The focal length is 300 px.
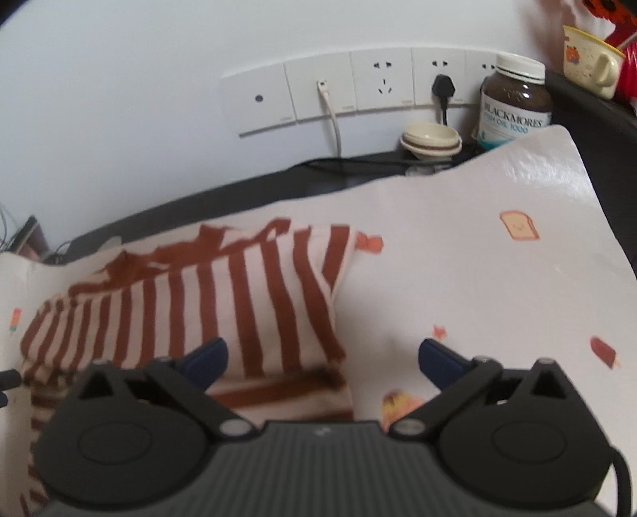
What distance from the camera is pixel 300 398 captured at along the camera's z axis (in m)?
0.19

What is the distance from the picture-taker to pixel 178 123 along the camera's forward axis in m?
0.35

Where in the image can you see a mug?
(589, 68)

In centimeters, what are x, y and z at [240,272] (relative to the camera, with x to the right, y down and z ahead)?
(-7.5, 0.1, 26.6)

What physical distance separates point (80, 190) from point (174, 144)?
0.22 metres

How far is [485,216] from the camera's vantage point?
28.4 centimetres

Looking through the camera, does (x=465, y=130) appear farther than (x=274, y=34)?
Yes

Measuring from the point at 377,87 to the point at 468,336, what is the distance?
1.086ft

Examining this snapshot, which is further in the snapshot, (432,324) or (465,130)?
(465,130)

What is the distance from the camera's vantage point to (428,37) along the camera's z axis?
0.28 meters

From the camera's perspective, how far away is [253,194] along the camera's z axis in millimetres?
384

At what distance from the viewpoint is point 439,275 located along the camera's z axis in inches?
9.76

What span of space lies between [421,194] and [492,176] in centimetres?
9.9

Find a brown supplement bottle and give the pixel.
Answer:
(514, 103)

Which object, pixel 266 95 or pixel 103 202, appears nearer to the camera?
pixel 266 95

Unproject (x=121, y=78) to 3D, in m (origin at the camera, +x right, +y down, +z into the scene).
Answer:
(-0.284, -0.273, 0.276)

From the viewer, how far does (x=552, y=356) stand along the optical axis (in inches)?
7.00

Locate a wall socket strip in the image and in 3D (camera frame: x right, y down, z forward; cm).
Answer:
[358, 88], at (4.9, -24.7, 34.0)

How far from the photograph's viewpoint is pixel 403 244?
10.87 inches

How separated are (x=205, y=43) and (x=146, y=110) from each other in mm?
129
